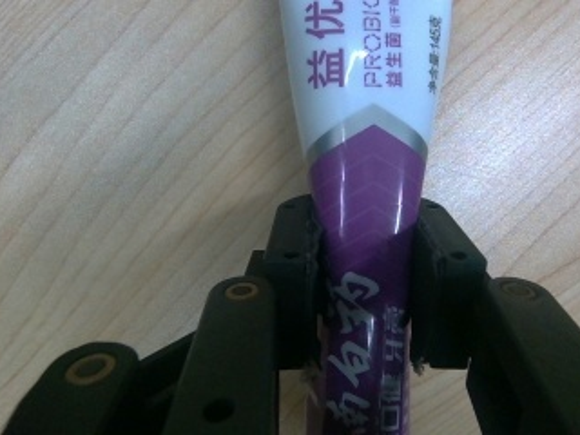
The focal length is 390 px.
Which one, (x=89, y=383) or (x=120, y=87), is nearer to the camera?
(x=89, y=383)

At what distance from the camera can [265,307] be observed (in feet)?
0.222

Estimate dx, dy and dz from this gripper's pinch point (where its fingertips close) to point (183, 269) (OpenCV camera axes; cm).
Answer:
(-4.8, 0.7, 0.0)

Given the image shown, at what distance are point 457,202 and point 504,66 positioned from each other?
39 mm

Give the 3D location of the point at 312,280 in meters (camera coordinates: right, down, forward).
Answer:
(0.004, 0.012, 0.074)

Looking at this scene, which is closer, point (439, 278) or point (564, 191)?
point (439, 278)

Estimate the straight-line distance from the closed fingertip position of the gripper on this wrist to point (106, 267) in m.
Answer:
0.070

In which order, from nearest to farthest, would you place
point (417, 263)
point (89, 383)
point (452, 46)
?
point (89, 383) < point (417, 263) < point (452, 46)

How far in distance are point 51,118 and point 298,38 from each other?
0.071 metres

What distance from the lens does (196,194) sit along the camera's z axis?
109 millimetres

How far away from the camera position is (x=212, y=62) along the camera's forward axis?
0.103 metres

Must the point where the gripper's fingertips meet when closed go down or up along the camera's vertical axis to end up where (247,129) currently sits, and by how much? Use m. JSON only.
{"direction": "up", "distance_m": 0.031}

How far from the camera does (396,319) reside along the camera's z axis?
0.261ft

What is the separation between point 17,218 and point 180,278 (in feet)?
0.150

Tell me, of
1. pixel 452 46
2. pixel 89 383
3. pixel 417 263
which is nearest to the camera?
pixel 89 383

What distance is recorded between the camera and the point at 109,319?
0.379 ft

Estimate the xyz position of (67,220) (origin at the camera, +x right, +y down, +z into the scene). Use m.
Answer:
(-0.060, 0.001, 0.111)

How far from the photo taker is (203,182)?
10.9 cm

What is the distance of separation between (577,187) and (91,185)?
0.444 feet

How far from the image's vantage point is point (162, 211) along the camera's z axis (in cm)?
11.0

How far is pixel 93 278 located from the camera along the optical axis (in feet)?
0.372

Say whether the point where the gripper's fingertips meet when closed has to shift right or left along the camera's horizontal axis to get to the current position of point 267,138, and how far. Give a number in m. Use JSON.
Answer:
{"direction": "left", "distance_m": 0.024}

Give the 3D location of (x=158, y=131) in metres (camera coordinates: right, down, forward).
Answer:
(-0.034, -0.023, 0.107)

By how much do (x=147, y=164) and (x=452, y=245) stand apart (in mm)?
80

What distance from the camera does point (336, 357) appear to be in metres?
0.080

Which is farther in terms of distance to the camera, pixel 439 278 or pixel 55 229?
pixel 55 229

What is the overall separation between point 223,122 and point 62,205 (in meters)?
0.049
